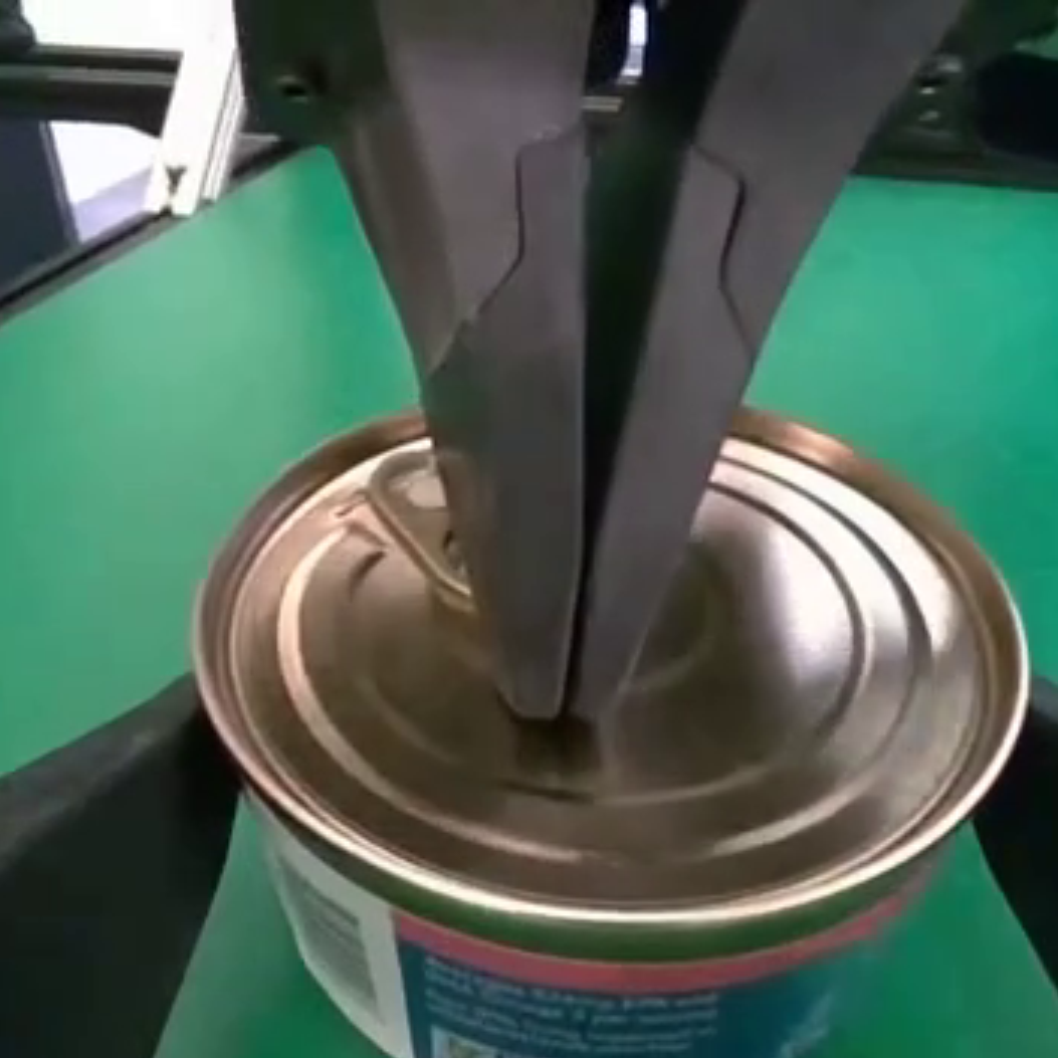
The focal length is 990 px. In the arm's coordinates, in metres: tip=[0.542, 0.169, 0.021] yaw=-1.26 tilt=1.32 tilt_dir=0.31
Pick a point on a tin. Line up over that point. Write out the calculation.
Tin: pixel (595, 899)
Spot straight below the gripper: (597, 711)
Gap right in the picture ~ -0.003 m
Gap up in the picture ~ -0.033 m
Picture right, in the arm's axes = (cos(yaw), sin(yaw)) = (cos(-1.26), sin(-1.26)) = (0.306, -0.952)
Picture up, in the arm's axes = (-sin(yaw), cos(yaw)) = (0.952, 0.306)
Move = gap right * picture right + gap up * picture up = -0.003 * (0.306, -0.952) + (-0.033) * (0.952, 0.306) = (-0.032, -0.007) m
New position = tip + move = (0.542, 0.169) + (-0.032, -0.007) = (0.510, 0.162) m
Distance to move = sqrt((-0.032)**2 + (-0.007)**2) = 0.033 m
Lined up before moving (within 0.02 m)? 0.033 >= 0.02, so no
